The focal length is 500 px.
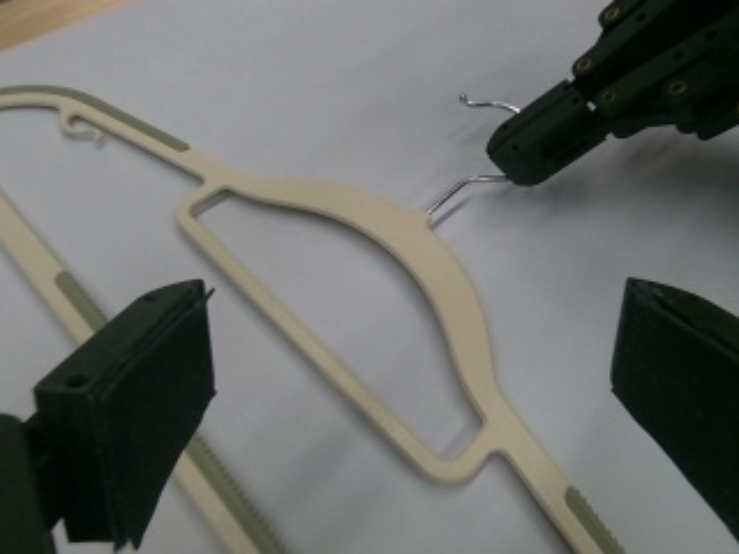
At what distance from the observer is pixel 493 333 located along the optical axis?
186mm

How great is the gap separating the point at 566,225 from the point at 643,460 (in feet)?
0.33

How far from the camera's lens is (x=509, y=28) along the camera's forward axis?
30.4 cm

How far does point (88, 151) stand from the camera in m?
0.23

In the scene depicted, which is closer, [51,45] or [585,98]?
[585,98]

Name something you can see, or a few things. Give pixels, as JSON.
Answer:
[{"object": "hanger", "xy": [356, 218]}]

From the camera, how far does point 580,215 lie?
222 mm

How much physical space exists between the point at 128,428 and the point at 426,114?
8.80 inches

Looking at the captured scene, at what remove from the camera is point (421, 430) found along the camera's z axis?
0.538 ft

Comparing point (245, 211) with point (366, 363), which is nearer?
point (366, 363)

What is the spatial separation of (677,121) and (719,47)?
0.081ft

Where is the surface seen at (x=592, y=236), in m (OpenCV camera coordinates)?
(0.095, -0.017, 0.215)

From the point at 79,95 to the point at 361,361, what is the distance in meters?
0.20

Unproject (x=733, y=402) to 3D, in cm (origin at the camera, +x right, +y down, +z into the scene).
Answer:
(5.2, 1.8, 7.2)

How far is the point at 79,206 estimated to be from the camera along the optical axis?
212mm

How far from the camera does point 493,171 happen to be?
0.23m

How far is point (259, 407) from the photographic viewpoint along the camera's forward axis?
0.545 feet

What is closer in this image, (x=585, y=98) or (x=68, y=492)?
(x=68, y=492)
